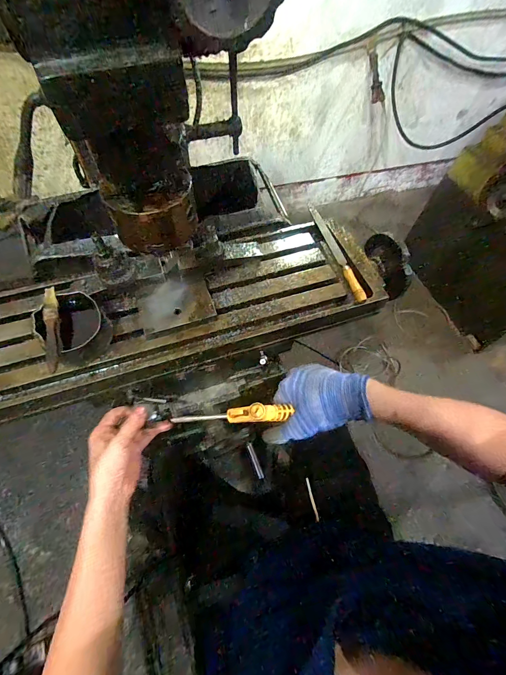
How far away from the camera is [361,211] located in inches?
90.76

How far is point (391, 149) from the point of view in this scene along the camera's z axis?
1912 millimetres

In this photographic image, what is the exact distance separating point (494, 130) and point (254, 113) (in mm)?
1034

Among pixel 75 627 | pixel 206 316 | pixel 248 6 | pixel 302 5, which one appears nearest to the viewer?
pixel 248 6

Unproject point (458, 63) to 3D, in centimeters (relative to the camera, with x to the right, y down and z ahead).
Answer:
(111.0, -147.9, 171.3)

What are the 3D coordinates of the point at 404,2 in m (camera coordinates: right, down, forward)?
(0.618, -1.374, 1.294)

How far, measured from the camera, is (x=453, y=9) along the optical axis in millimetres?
1324

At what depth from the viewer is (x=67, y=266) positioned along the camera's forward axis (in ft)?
2.030

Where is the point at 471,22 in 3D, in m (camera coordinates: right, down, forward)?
(1.059, -1.528, 1.539)

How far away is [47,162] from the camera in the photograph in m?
1.436

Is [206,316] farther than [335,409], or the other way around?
[206,316]

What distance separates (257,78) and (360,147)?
768mm

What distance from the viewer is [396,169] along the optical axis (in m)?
2.069

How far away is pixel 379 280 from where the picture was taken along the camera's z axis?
0.625 metres

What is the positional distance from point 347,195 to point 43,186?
69.15 inches

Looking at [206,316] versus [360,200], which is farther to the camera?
[360,200]

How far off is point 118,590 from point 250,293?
467 millimetres

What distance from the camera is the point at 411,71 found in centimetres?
154.4

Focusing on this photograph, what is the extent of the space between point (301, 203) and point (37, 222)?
1709mm

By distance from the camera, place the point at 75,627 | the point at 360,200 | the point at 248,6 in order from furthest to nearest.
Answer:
the point at 360,200 > the point at 75,627 > the point at 248,6

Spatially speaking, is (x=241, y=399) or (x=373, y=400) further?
(x=241, y=399)

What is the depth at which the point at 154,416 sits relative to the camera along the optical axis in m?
0.423

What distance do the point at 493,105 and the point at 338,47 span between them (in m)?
1.124
